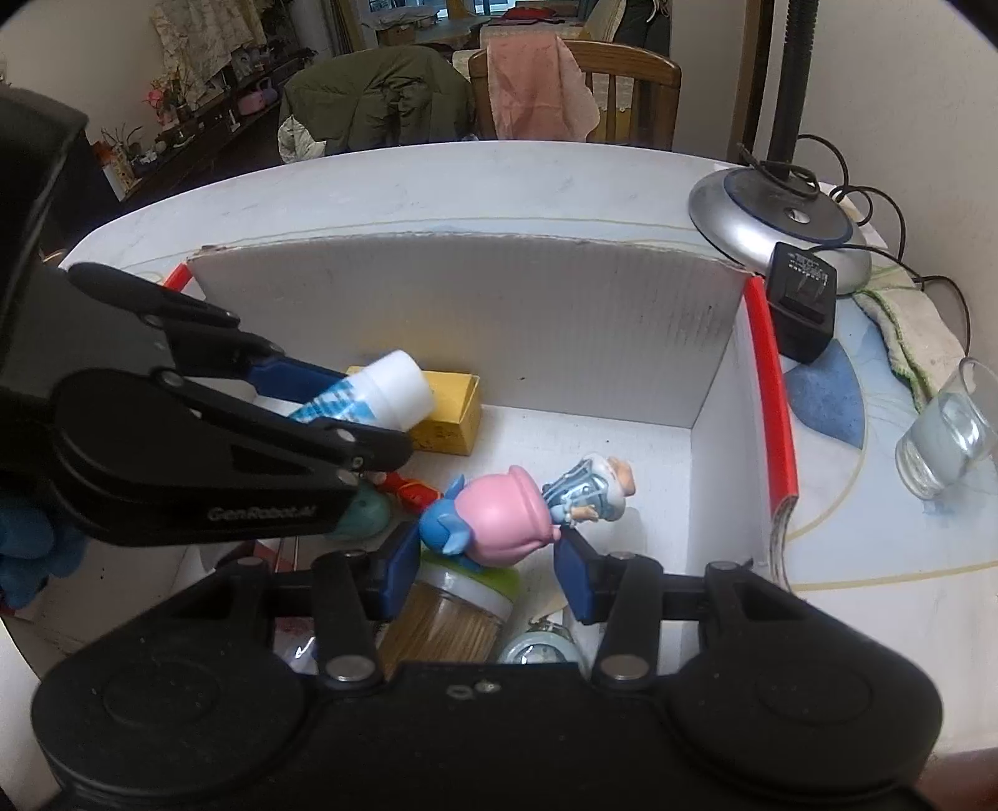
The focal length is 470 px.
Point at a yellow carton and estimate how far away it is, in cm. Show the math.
Position in the image: (448, 429)
Opposite edges: (441, 452), (451, 372)
Size in pixels = sqrt((451 - 441)**2 + (452 - 372)**2) = 81 px
Physical size ~ 4.1 cm
Distance from the camera = focal length * physical size / size in pixels = 470 * 4.1 / 81 = 23.8 cm
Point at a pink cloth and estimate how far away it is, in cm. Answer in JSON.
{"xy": [538, 94], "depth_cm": 80.8}
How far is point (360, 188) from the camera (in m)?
0.433
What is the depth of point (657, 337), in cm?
19.0
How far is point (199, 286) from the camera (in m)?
0.214
